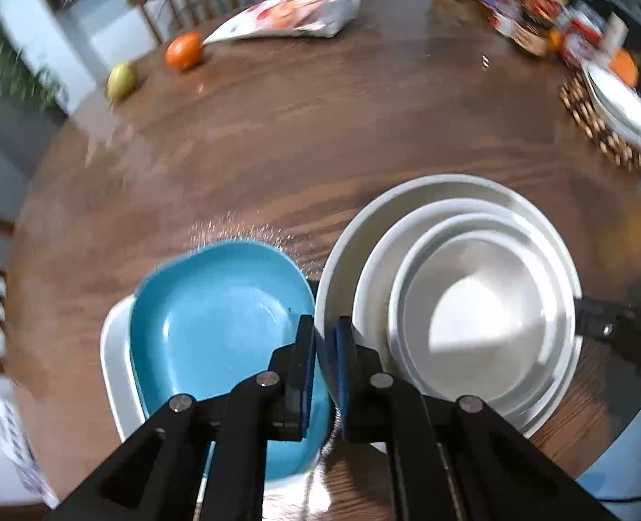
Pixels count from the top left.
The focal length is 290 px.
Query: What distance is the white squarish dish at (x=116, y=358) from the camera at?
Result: 16.8 centimeters.
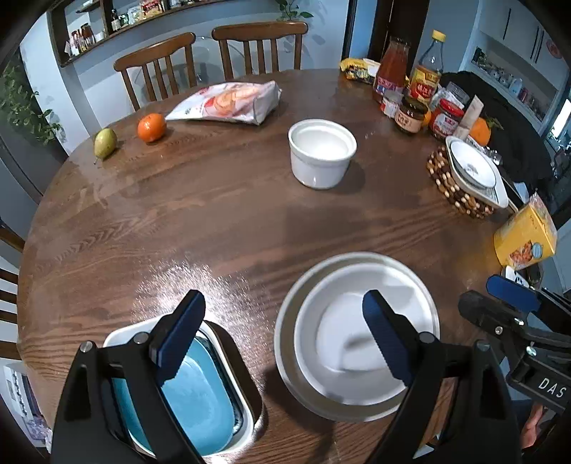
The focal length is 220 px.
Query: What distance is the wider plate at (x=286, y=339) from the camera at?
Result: 14.7 centimeters.
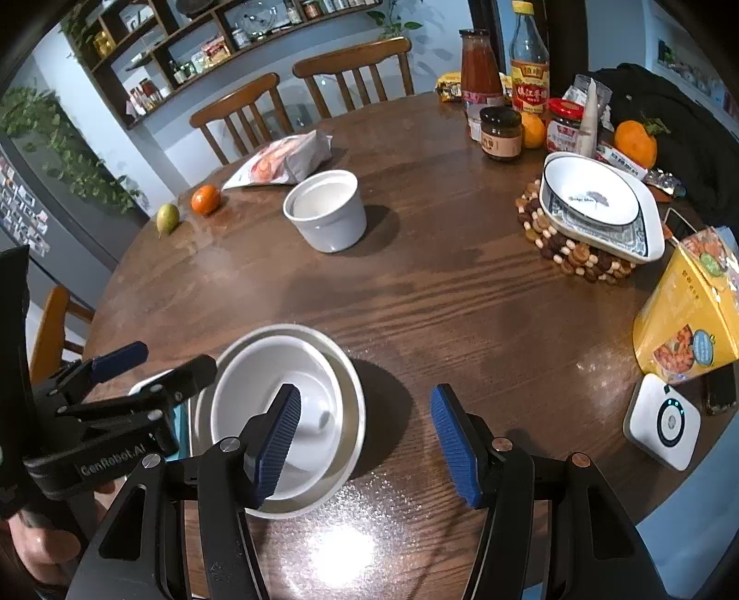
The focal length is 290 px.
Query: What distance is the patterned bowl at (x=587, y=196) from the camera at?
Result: 21.9 centimeters.
